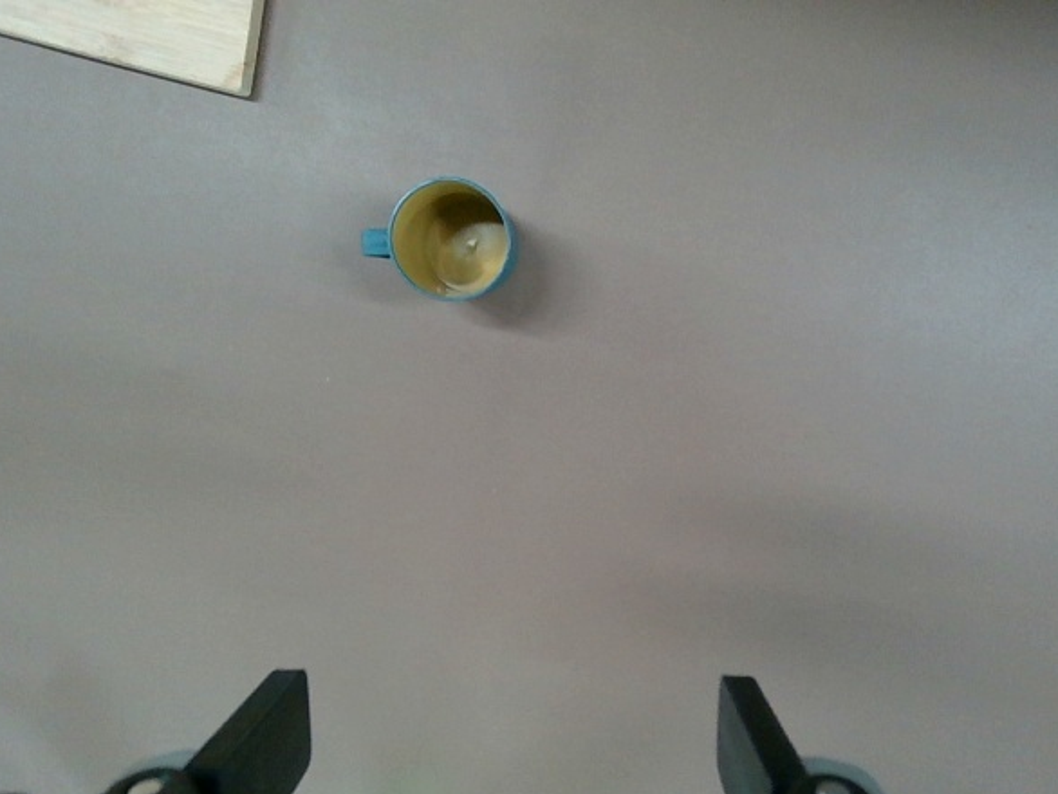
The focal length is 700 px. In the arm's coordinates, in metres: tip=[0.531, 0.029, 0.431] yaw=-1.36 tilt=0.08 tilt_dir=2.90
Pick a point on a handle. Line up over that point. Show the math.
Handle: pixel (374, 239)
Spot straight below the gripper: (565, 412)
Gap right in the picture ≈ -0.130 m
Gap up in the picture ≈ 0.135 m
Picture right, in the arm's axes = (cos(yaw), sin(yaw)) = (cos(-1.36), sin(-1.36)) = (0.209, -0.978)
Picture up, in the arm's axes = (-sin(yaw), cos(yaw)) = (0.978, 0.209)
Move = gap right × picture right + gap up × picture up = -0.130 × (0.209, -0.978) + 0.135 × (0.978, 0.209) = (0.105, 0.155) m
Target = tip + move = (0.531, 0.029) + (0.105, 0.155) = (0.636, 0.184) m
Distance to move = √(0.105² + 0.155²) = 0.187 m
Lined up before the move (within 0.02 m)? 0.187 ≥ 0.02, so no
